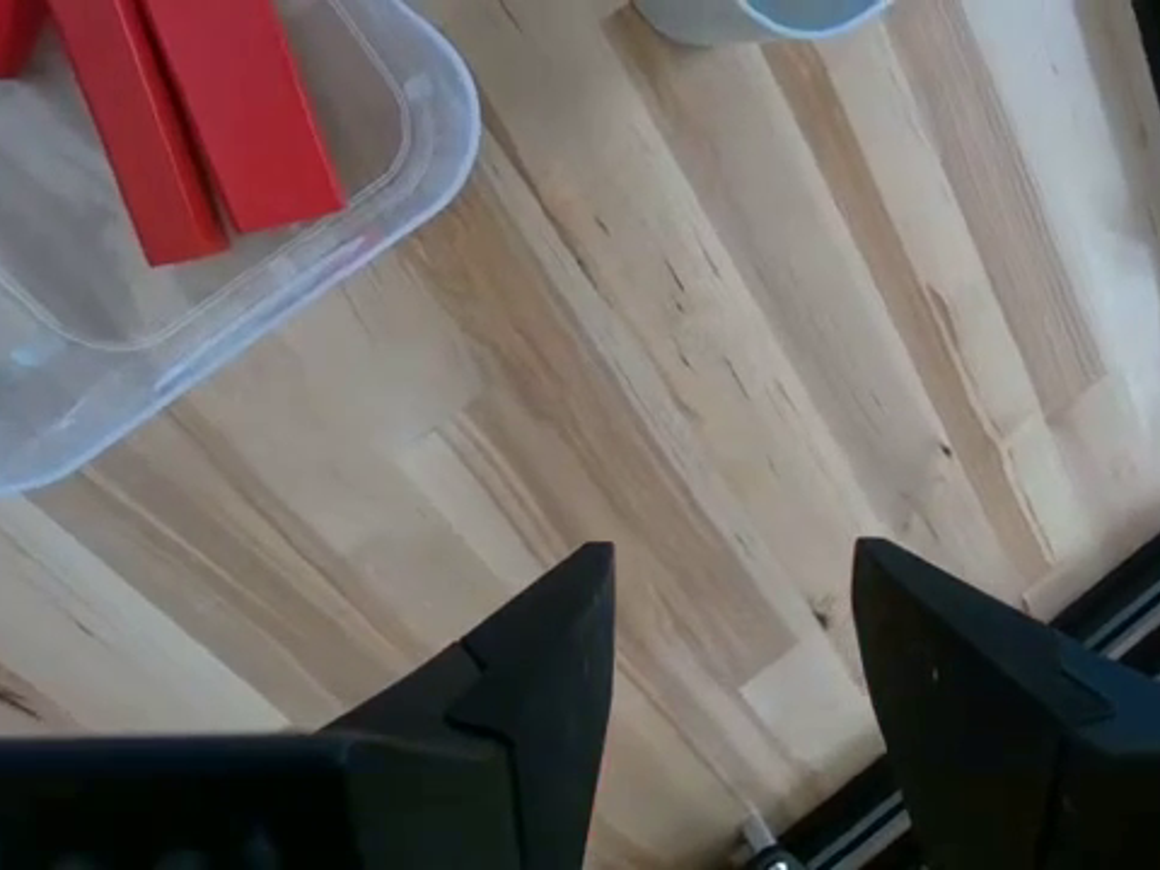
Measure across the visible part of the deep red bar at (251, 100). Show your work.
True size ≈ 2.9 cm
Edges: (192, 122), (301, 83)
Apparent size = √((301 - 192)² + (122 - 83)²) = 116 px
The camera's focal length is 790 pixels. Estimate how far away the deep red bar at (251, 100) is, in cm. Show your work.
Depth = focal length · true size / apparent size = 790 · 2.9 / 116 = 19.8 cm
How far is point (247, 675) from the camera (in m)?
0.265
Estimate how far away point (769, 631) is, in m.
0.331
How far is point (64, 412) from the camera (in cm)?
22.4
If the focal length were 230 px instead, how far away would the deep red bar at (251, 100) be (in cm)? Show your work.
Depth = focal length · true size / apparent size = 230 · 2.9 / 116 = 5.8 cm
